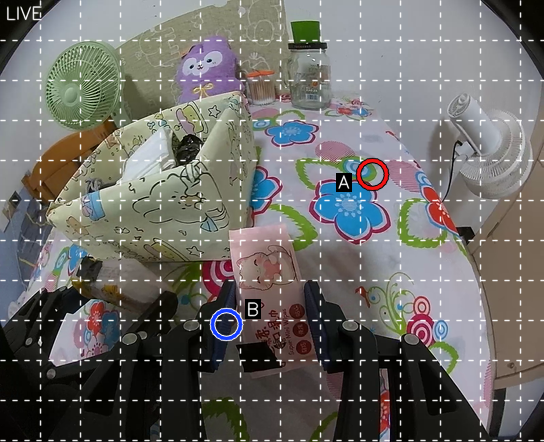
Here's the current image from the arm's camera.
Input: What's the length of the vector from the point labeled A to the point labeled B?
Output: The 3D distance between the point labeled A and the point labeled B comes to 22.4 cm.
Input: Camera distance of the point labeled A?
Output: The depth of the point labeled A is 22.1 cm.
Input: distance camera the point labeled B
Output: The depth at the point labeled B is 8.8 cm.
